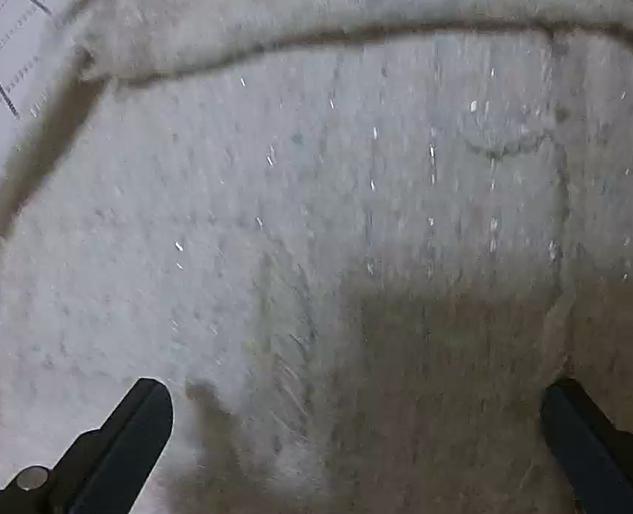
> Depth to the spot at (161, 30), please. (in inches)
6.4 in
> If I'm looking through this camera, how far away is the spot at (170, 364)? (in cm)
15.5 cm
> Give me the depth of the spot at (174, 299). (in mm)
158 mm
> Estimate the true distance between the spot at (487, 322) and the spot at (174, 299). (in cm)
10.5 cm
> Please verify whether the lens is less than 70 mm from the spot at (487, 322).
no
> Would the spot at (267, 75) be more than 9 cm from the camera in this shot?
yes
